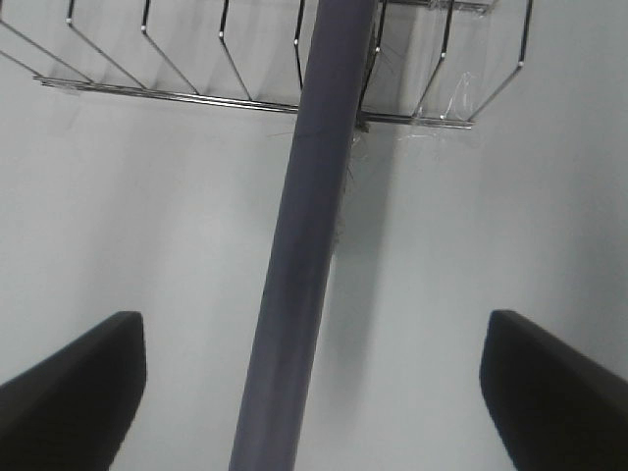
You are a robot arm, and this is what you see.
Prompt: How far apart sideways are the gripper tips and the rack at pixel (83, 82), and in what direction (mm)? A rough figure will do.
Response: 156 mm to the left

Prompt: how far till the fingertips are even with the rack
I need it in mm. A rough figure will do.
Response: 261 mm

